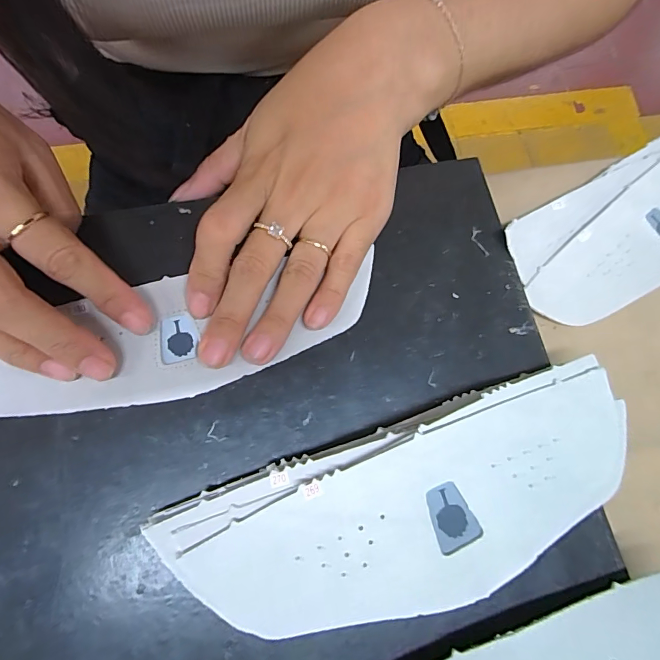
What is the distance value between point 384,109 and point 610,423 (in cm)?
17.8

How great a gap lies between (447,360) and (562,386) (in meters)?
0.053

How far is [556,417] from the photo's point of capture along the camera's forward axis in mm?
179

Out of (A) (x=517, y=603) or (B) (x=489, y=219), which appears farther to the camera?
(B) (x=489, y=219)

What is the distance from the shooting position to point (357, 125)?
0.183m

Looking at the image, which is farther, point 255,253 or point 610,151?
point 610,151

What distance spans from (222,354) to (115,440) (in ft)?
0.201

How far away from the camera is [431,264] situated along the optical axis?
21.4 cm

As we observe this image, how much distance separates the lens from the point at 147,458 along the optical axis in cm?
17.9

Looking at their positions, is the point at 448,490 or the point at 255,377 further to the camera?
the point at 255,377

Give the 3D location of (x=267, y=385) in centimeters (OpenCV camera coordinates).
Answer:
(-3.0, 2.6, 19.2)

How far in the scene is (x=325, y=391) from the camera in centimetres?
19.4

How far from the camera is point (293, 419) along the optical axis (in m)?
0.189

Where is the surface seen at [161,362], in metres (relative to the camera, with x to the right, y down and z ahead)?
(-0.078, 0.015, 0.186)

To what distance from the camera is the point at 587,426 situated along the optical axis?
0.180 metres

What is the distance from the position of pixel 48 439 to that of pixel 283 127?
0.575ft

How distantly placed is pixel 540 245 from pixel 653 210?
0.259 ft

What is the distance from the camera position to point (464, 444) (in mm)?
163

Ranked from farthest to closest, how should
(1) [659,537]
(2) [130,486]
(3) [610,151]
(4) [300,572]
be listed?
1. (3) [610,151]
2. (1) [659,537]
3. (2) [130,486]
4. (4) [300,572]

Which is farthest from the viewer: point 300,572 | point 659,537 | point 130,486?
point 659,537

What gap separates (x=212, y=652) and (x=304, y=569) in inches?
2.19

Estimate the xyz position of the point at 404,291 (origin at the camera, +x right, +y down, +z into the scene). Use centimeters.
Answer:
(3.9, -2.0, 20.9)

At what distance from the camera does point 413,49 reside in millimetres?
183
